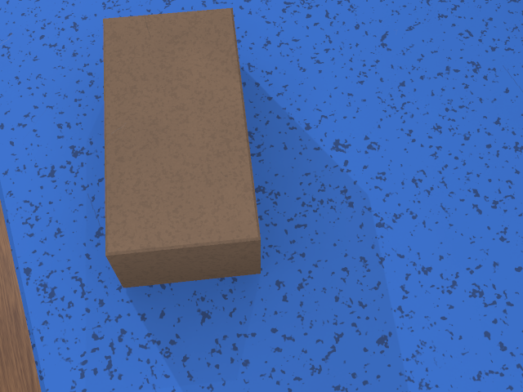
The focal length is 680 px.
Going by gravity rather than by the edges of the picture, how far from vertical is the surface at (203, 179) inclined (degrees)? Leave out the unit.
90

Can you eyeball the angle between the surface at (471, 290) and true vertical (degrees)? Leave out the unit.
90

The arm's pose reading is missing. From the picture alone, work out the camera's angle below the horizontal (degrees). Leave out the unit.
63

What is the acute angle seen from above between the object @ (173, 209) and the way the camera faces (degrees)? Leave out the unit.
7

